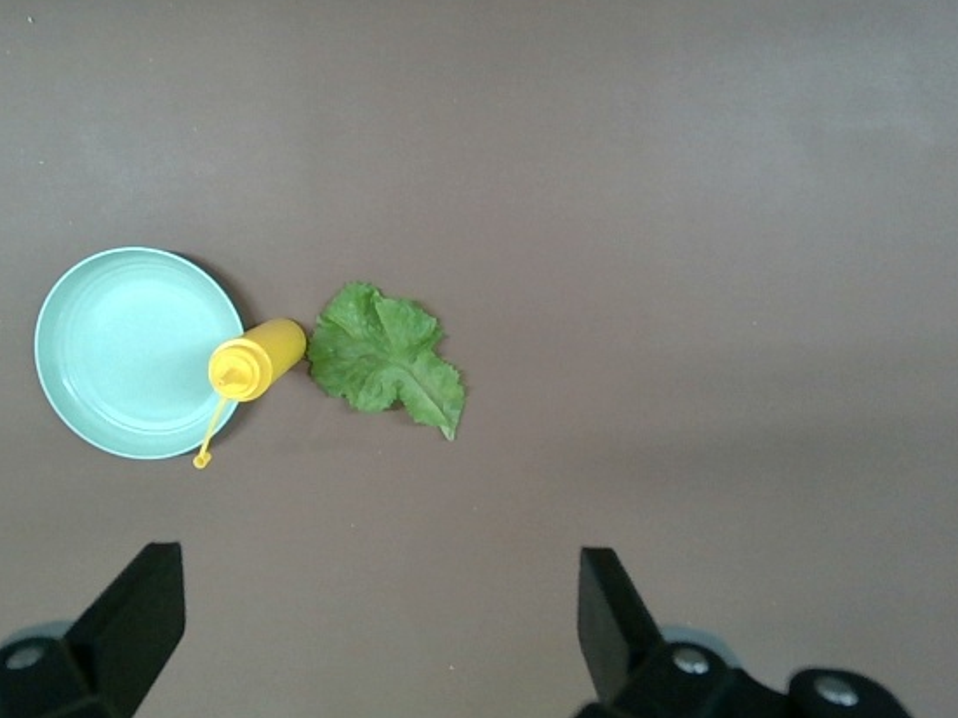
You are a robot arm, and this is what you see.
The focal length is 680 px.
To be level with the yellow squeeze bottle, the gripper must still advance 32cm.
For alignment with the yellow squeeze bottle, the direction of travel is left.
